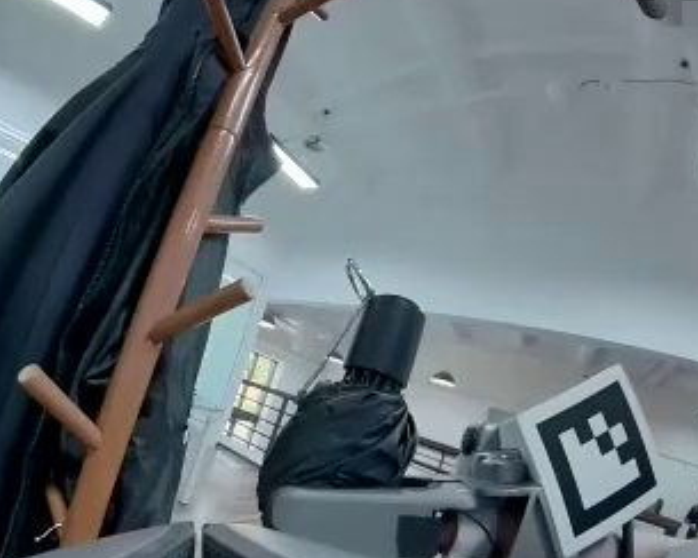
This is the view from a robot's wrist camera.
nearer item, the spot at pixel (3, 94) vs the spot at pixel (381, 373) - the spot at pixel (381, 373)
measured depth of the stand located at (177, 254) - 273 millimetres
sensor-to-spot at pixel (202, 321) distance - 240 millimetres
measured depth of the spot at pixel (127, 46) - 2791 millimetres
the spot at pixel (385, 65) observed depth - 3206 millimetres
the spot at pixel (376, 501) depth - 149 millimetres
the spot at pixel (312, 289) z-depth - 4668 millimetres
